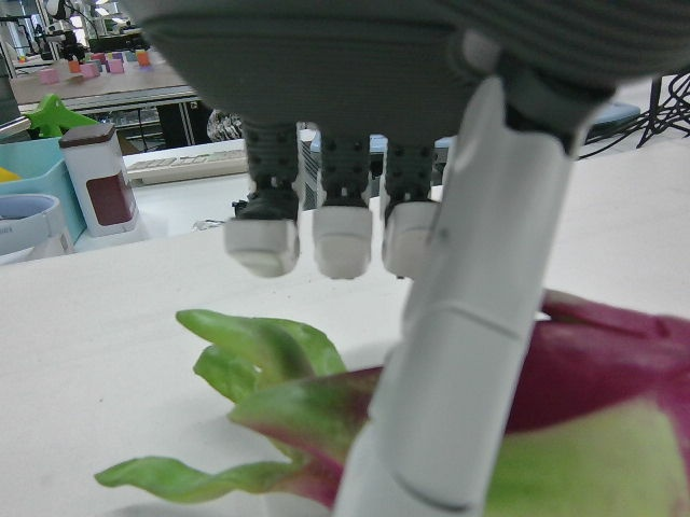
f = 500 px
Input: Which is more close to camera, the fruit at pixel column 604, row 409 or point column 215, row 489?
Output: The fruit at pixel column 604, row 409.
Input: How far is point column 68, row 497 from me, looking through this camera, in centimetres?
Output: 21.4 centimetres.
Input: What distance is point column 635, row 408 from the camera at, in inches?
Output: 4.1 inches.
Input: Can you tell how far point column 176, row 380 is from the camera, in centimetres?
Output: 27.6 centimetres.
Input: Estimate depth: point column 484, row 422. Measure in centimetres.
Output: 6.8 centimetres.
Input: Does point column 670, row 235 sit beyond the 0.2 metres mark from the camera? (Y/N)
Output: Y.
